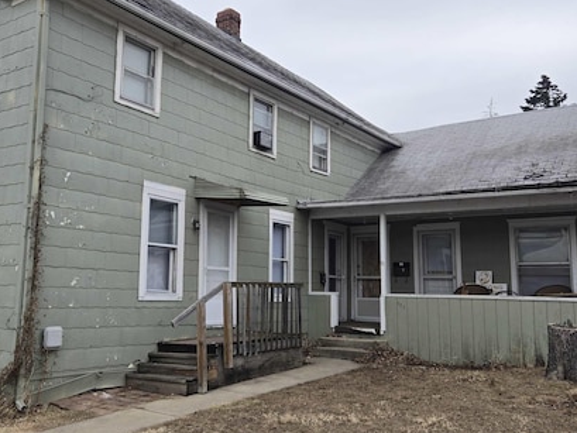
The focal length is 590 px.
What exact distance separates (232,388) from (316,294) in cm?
435

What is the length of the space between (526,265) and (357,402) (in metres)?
6.46

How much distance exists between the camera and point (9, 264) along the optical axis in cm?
680

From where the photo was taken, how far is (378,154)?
16.1 meters

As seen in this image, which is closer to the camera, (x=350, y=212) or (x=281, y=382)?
(x=281, y=382)

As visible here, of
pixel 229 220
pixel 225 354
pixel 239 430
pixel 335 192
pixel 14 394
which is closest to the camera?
pixel 239 430

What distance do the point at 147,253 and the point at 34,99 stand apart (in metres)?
2.68

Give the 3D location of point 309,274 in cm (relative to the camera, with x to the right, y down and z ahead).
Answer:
(43, 122, 1257)

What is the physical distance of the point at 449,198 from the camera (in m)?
10.8

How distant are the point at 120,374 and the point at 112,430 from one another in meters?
2.29

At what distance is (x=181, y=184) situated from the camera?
9.17 m

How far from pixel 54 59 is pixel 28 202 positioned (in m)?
1.89

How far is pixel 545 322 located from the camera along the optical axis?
943cm

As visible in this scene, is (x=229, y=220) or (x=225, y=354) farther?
(x=229, y=220)

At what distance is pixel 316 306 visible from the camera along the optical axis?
39.0 ft

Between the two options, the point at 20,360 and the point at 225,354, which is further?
the point at 225,354

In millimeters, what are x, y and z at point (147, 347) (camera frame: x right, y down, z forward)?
(-2018, 1872, 8281)

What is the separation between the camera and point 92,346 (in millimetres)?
7457

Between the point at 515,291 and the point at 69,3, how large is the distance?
9593mm

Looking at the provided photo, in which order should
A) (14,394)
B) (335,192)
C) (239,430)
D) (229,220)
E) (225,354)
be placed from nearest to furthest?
(239,430)
(14,394)
(225,354)
(229,220)
(335,192)

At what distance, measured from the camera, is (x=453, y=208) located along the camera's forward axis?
11.0m

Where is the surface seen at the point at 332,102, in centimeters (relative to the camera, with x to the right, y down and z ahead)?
(114, -303, 1561)

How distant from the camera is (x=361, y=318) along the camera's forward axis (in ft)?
45.1
